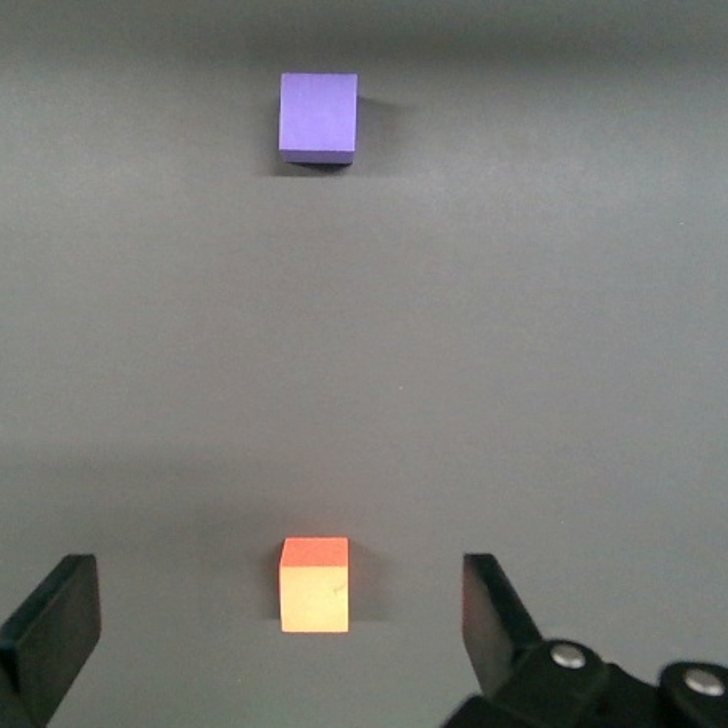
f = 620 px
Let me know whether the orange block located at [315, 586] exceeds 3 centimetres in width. Yes.
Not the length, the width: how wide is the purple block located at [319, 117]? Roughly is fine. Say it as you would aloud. Six centimetres.
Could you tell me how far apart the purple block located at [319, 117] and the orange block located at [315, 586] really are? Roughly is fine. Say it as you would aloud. Forty centimetres.
